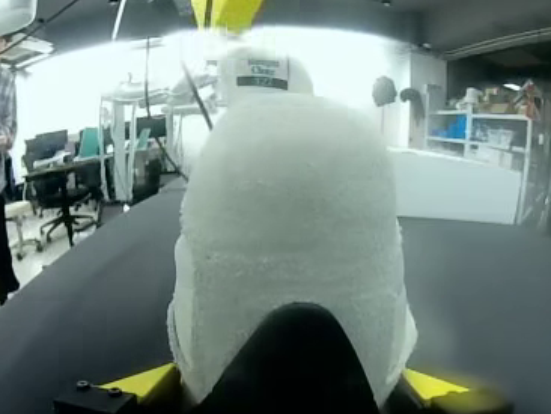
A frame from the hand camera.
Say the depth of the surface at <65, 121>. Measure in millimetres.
about 3844mm
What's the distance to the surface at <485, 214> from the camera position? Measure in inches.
about 18.0in
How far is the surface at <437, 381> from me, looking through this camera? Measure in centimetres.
about 8.7cm
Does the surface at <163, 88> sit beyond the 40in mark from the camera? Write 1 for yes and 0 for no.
1
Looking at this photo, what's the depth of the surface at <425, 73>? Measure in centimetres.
about 455.0cm
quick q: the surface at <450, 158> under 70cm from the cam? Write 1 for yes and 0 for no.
1
